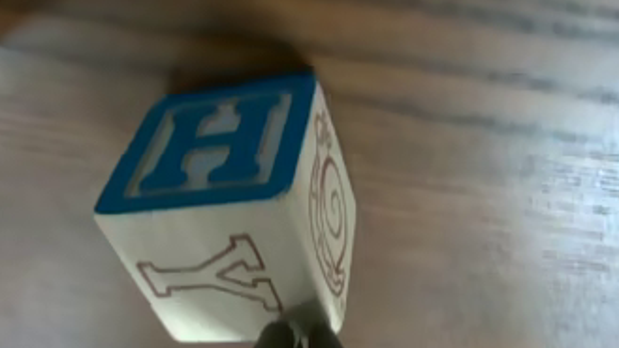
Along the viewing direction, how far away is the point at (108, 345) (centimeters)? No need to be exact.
Approximately 17 cm.

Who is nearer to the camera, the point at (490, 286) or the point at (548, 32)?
The point at (548, 32).

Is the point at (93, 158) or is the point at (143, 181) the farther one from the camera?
The point at (93, 158).

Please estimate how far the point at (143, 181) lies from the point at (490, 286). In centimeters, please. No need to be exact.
Approximately 8 cm.

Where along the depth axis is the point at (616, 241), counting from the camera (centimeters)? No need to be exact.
Approximately 12 cm.

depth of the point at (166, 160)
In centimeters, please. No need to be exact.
Approximately 9 cm.

